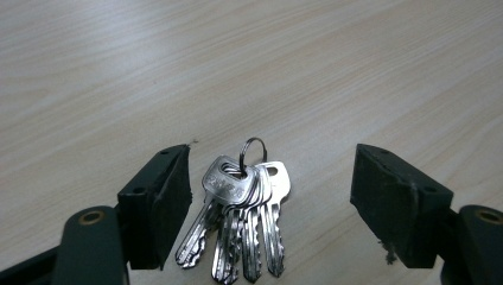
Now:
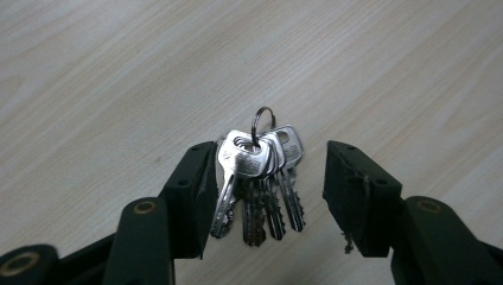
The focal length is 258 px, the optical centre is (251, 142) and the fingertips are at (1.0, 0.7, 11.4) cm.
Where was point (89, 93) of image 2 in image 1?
[101, 110]
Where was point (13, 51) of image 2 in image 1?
[51, 70]
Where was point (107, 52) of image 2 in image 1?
[128, 81]
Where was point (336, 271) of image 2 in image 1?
out of view
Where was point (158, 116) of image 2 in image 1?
[156, 137]
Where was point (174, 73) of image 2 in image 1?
[182, 104]
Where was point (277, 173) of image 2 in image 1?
[261, 206]
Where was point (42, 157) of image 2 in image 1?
[36, 158]
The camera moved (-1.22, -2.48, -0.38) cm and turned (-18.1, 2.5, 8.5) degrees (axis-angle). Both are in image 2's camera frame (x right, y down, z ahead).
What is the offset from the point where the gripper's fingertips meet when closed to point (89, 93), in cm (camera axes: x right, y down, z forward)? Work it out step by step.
Same point in image 1: (101, 110)
Lens distortion: small
Without the rotation = (101, 110) rotated by (18.1, -2.5, -8.5) degrees = (62, 46)
Shift in y = 46 - 93 = -47 px
Pixels from centre = 46 - 142 = -96 px
Depth = (focal length × move down - pixels from centre × move ahead) / shift = (258 × (-2.48) - (-96) × (-0.38)) / (-47) = (-639.84 - 36.48) / (-47) = -676.32 / (-47) = 14.4 cm
Right of the camera = (x - centre x) × depth / focal length = (89 - 251) × 14.4 / 258 = -9.0 cm
Down from the camera = (y - centre y) × depth / focal length = (93 - 142) × 14.4 / 258 = -2.7 cm
From the fingertips = (right, down, depth) - fingertips = (-9.0, -2.7, 14.4) - (1.0, 0.7, 11.4) = (-10.0, -3.4, 3.0) cm
If I closed now, would that point be between the fingertips? no
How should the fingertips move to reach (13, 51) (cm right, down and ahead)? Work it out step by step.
Same point in image 1: (51, 70)
Lens distortion: small
Without the rotation = (51, 70) rotated by (18.1, -2.5, -8.5) degrees = (-14, 5)
Shift in y = 5 - 51 = -46 px
Pixels from centre = 5 - 142 = -137 px
Depth = (focal length × move down - pixels from centre × move ahead) / shift = (258 × (-2.48) - (-137) × (-0.38)) / (-46) = (-639.84 - 52.06) / (-46) = -691.9 / (-46) = 15.0 cm
Right of the camera = (x - centre x) × depth / focal length = (13 - 251) × 15.0 / 258 = -13.8 cm
Down from the camera = (y - centre y) × depth / focal length = (51 - 142) × 15.0 / 258 = -5.3 cm
From the fingertips = (right, down, depth) - fingertips = (-13.8, -5.3, 15.0) - (1.0, 0.7, 11.4) = (-14.8, -6.0, 3.6) cm
If I closed now, would that point be between the fingertips? no
